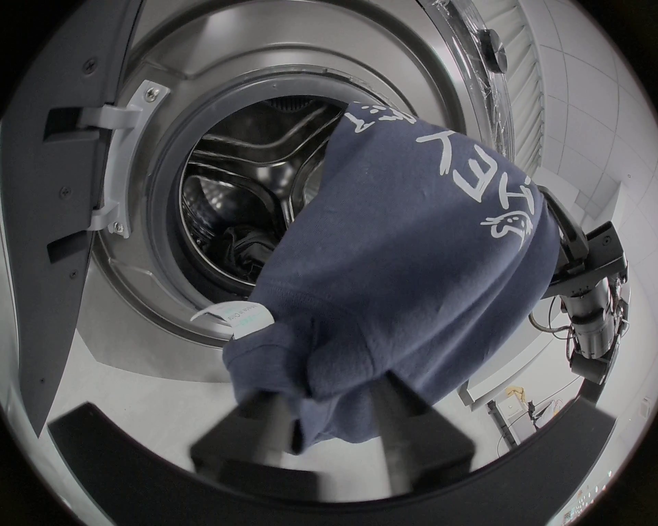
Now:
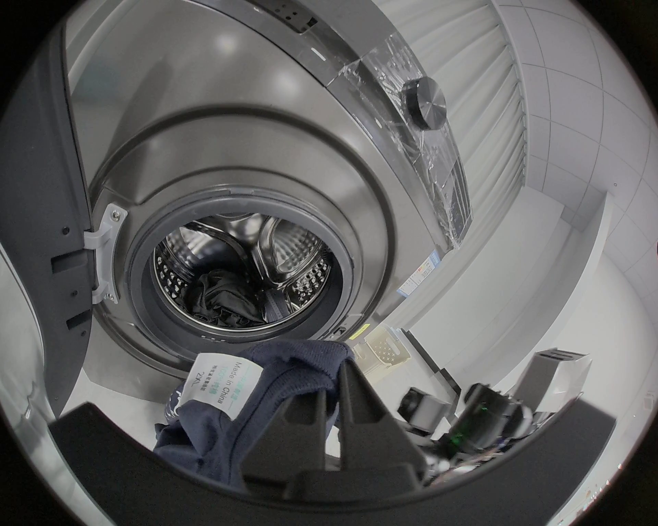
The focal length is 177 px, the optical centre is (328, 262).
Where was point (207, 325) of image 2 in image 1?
[238, 280]
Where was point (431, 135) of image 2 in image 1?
[497, 78]
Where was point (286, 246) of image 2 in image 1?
hidden
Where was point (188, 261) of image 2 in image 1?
[208, 220]
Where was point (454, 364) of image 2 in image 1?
hidden
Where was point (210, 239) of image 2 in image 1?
[235, 191]
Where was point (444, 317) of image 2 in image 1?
hidden
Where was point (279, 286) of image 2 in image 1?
hidden
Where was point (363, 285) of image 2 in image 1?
hidden
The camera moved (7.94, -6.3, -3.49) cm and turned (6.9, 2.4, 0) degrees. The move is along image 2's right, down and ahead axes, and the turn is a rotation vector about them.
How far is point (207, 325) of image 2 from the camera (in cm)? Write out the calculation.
In image 1: (238, 280)
Lens distortion: too large to triangulate
Estimated depth ~ 30.0 cm
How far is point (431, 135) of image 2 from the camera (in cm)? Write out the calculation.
In image 1: (497, 78)
Lens distortion: too large to triangulate
Estimated depth ~ 16.3 cm
